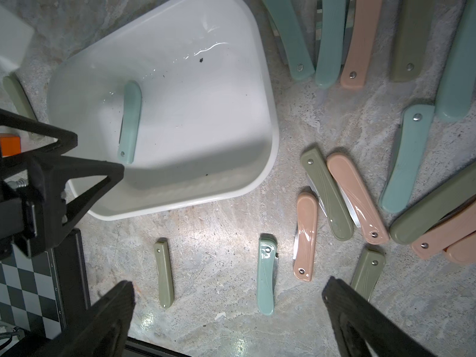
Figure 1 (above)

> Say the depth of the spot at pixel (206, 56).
0.217m.
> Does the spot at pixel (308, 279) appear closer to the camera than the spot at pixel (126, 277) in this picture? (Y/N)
Y.
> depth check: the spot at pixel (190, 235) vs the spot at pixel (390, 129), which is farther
The spot at pixel (190, 235).
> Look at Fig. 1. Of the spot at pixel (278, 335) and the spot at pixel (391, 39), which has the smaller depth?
The spot at pixel (391, 39).
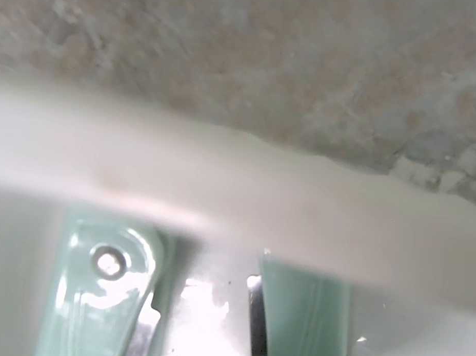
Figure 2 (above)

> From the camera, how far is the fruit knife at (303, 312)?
0.086m.
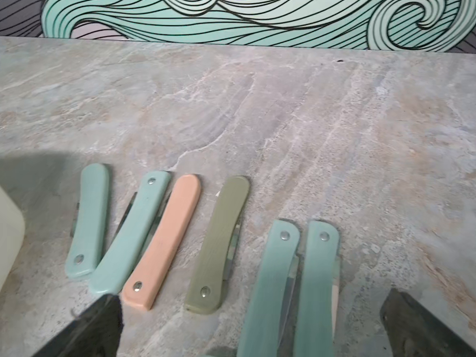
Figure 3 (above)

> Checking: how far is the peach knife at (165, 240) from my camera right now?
0.198m.
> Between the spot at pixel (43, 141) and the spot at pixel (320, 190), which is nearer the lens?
The spot at pixel (320, 190).
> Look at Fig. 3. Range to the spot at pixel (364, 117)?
0.275m.
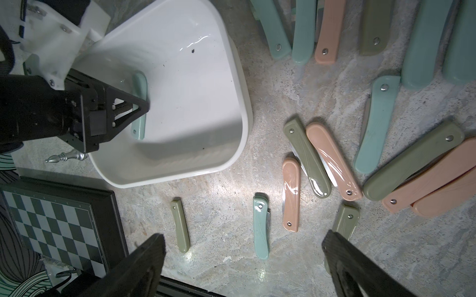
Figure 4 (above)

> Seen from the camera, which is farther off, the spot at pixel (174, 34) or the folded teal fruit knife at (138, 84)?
The folded teal fruit knife at (138, 84).
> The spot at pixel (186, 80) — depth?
0.229m.
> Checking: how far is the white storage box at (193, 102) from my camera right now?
0.234m.
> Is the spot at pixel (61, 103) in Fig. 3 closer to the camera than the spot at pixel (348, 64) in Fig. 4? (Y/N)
N.
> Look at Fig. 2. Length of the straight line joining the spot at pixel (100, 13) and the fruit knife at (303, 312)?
0.080m.
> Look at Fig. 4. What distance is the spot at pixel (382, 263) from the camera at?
0.218m.
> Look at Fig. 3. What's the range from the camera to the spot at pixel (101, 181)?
0.239m.
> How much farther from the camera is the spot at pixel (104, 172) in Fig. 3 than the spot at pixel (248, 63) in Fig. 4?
0.044m.
